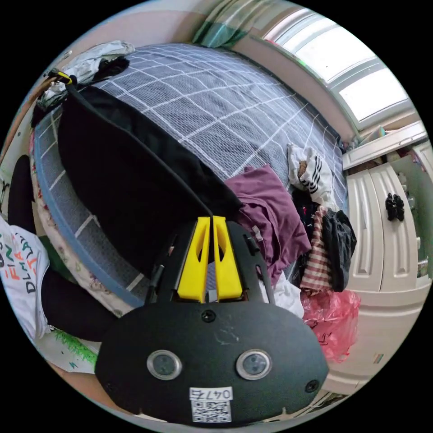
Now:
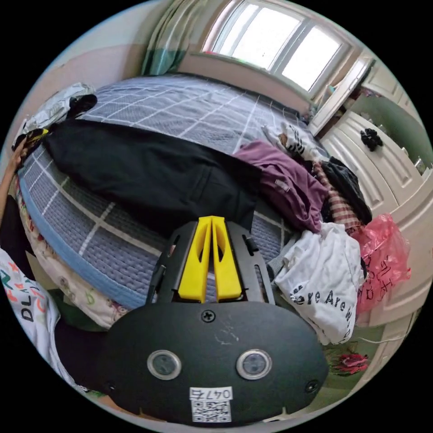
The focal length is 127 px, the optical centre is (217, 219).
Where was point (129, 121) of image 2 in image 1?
[146, 103]
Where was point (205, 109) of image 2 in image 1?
[235, 105]
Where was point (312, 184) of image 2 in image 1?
[298, 236]
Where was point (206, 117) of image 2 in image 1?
[229, 117]
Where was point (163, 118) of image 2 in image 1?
[181, 108]
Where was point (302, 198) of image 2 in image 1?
[275, 249]
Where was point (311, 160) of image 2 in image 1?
[319, 203]
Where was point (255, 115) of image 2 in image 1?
[289, 125]
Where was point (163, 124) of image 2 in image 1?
[178, 116]
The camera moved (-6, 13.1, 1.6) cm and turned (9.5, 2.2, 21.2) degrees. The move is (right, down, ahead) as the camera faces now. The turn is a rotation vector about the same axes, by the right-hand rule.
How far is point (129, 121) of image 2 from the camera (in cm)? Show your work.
Match in image 1: (146, 103)
Lens distortion: too large to triangulate
Depth ≈ 32.8 cm
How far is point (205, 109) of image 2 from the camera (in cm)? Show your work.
Match in image 1: (235, 105)
Lens distortion: too large to triangulate
Depth ≈ 52.4 cm
